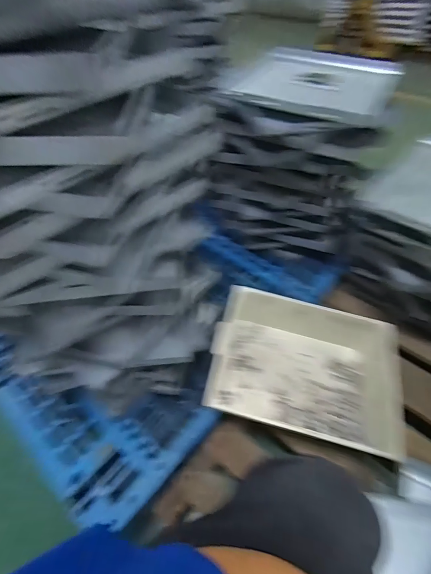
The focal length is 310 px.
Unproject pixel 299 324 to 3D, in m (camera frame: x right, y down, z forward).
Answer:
(0.202, 0.091, 0.744)

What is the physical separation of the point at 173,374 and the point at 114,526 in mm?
278

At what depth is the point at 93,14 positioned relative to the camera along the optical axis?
12.00 inches

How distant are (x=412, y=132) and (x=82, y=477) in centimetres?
123.5

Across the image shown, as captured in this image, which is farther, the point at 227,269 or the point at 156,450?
the point at 227,269

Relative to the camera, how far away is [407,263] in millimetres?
651

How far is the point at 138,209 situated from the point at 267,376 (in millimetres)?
497

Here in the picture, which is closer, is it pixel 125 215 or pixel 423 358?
pixel 125 215

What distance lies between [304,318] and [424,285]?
9.98 inches

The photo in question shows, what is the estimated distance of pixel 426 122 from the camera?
2.910 ft

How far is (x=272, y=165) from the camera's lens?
73.0 centimetres

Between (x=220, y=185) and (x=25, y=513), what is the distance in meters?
0.929

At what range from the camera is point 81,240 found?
38.4 centimetres

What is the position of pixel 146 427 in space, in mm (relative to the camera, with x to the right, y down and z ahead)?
(-151, 310, 680)

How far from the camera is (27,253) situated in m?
0.346

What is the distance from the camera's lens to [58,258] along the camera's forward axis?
1.261 feet

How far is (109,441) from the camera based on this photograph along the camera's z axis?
25.62 inches

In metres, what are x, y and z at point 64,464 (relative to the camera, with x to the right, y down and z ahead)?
(-0.302, 0.357, 0.618)

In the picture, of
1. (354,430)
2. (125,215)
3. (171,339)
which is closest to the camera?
(125,215)

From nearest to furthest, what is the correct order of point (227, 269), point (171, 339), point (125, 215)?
point (125, 215) → point (171, 339) → point (227, 269)

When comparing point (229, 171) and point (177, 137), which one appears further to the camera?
point (229, 171)

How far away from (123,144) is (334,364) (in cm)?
66.1

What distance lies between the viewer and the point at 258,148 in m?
0.704
